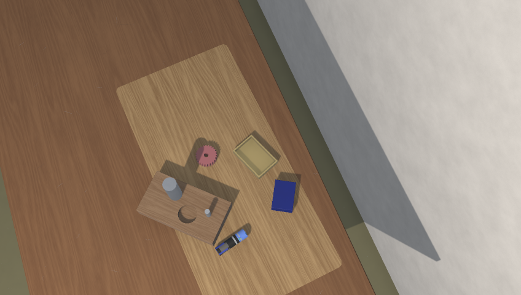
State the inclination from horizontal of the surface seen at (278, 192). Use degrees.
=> 0
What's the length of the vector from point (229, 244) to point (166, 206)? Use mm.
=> 144
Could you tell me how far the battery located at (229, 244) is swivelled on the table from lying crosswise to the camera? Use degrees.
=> 35
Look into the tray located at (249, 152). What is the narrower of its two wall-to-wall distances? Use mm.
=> 47
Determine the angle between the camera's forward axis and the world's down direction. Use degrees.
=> 21
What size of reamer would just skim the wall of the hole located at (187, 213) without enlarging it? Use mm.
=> 37
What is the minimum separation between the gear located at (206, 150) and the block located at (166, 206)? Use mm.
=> 51
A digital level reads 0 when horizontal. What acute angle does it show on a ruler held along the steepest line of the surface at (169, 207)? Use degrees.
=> 0
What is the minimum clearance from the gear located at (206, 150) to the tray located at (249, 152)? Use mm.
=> 33
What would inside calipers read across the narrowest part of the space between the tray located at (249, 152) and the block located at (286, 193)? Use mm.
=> 27
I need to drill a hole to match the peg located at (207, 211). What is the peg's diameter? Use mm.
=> 10
